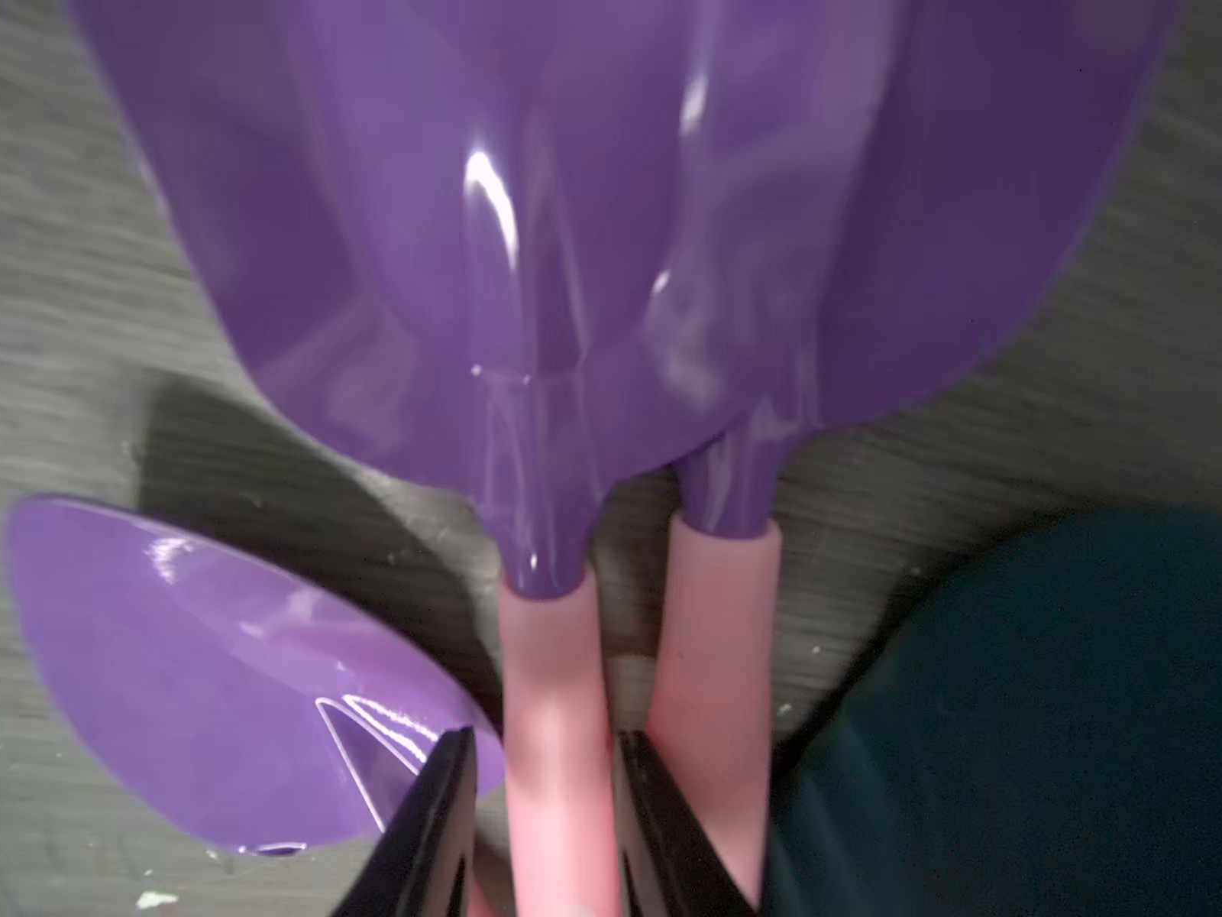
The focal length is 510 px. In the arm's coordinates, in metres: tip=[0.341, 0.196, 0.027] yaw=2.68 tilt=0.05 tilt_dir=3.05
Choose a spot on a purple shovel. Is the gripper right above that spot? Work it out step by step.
Purple shovel: pixel (257, 708)
Spot straight below the gripper: (557, 755)
Error right in the picture ≈ -0.055 m
Error up in the picture ≈ 0.009 m
Picture right, in the arm's axes = (cos(yaw), sin(yaw)) = (cos(2.68), sin(2.68)) = (-0.895, 0.445)
Picture up, in the arm's axes = (-sin(yaw), cos(yaw)) = (-0.445, -0.895)
Move = error right × picture right + error up × picture up = -0.055 × (-0.895, 0.445) + 0.009 × (-0.445, -0.895) = (0.045, -0.033) m
Target = tip + move = (0.341, 0.196) + (0.045, -0.033) = (0.386, 0.163) m
Length of the move = √(0.045² + (-0.033)²) = 0.056 m
Lined up (within 0.02 m)? 0.056 ≥ 0.02, so no
